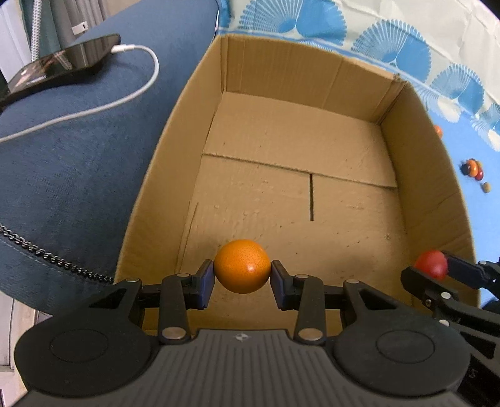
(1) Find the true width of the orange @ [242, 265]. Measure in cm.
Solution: 3.3 cm
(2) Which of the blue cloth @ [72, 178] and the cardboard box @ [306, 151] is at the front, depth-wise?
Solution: The blue cloth.
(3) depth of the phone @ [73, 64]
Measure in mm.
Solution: I'd estimate 141 mm.
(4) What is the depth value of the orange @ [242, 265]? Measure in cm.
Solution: Roughly 13.1 cm.
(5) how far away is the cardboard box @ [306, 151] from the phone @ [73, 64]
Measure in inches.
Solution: My estimate is 11.3 in.
